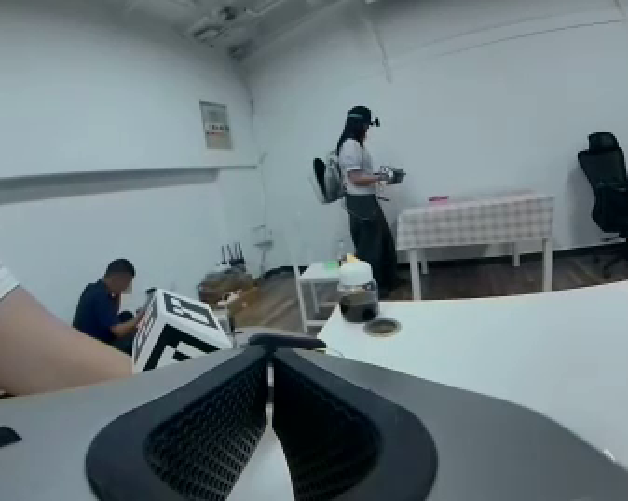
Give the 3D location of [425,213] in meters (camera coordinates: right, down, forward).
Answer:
(0.755, -0.236, 1.854)

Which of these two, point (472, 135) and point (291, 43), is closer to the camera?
point (472, 135)

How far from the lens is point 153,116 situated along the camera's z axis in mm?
2068

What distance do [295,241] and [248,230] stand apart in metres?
0.60

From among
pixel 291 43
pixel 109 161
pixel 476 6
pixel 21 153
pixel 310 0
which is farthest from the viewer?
pixel 291 43

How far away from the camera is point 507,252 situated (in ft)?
8.56

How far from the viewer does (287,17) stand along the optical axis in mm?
2658

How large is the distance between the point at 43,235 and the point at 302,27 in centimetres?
337.5

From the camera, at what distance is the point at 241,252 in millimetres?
3149

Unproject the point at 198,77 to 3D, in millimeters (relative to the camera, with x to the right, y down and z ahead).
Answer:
(-1207, -1847, 2482)

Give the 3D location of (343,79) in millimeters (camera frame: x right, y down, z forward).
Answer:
(372, -1842, 2726)

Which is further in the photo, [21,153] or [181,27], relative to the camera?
[181,27]

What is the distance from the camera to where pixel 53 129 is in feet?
4.40

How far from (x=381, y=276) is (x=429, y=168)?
1.19m

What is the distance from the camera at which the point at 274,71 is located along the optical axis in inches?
117.73

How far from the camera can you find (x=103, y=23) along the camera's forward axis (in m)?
1.49

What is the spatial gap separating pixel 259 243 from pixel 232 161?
3.567ft

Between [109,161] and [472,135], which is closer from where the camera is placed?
[109,161]

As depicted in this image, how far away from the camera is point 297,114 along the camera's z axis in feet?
10.02

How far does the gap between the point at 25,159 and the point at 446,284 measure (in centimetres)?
344.4

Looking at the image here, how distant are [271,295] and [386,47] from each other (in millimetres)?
2885

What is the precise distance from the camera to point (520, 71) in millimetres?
2068

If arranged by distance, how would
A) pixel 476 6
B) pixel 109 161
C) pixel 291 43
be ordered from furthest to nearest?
pixel 291 43
pixel 476 6
pixel 109 161
